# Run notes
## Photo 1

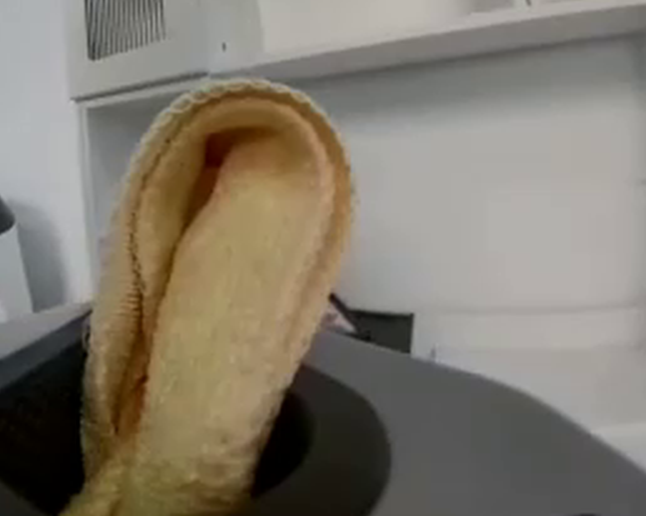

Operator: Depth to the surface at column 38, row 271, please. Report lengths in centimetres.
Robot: 106.8 cm
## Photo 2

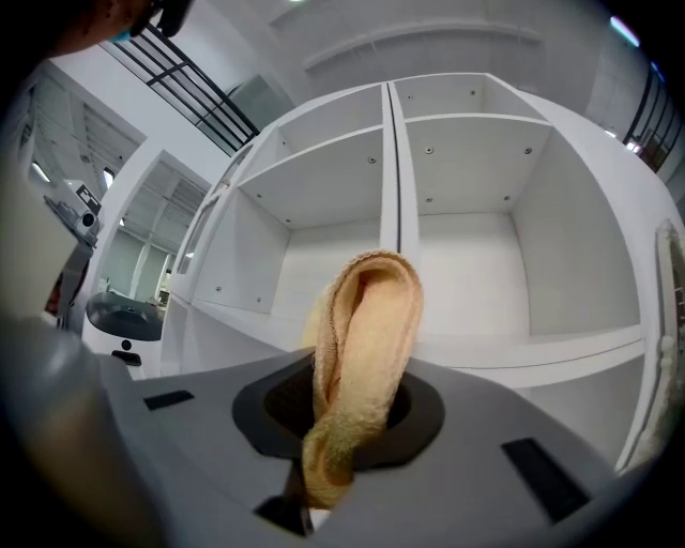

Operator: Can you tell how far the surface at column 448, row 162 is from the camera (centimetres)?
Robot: 22.8 cm
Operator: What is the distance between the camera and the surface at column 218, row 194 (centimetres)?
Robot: 40.0 cm
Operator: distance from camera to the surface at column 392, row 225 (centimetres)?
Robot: 13.5 cm
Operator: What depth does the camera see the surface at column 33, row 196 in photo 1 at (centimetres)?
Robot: 97.9 cm
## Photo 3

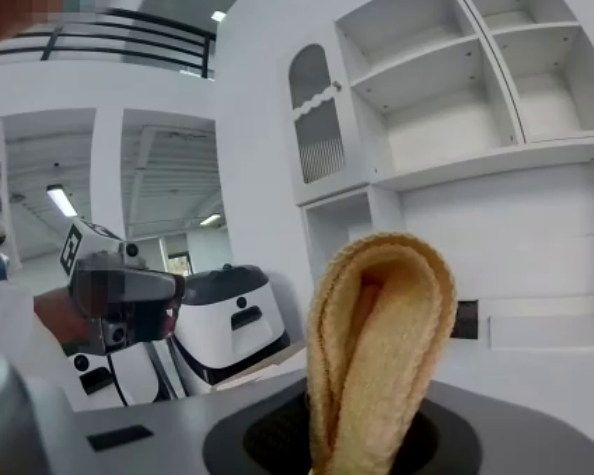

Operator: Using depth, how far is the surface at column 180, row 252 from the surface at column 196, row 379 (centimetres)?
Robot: 609.8 cm
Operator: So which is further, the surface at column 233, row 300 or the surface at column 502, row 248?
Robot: the surface at column 233, row 300
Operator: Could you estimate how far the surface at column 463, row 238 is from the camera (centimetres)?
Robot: 58.0 cm
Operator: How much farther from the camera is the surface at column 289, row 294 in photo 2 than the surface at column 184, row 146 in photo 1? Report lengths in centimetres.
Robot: 41.3 cm
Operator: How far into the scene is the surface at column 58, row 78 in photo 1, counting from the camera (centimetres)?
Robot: 82.1 cm
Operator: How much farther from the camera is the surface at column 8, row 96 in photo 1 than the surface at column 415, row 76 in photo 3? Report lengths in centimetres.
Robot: 38.7 cm
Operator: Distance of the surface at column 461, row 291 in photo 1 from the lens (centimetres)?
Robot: 73.6 cm
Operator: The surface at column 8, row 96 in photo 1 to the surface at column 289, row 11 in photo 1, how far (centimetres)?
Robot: 103.9 cm
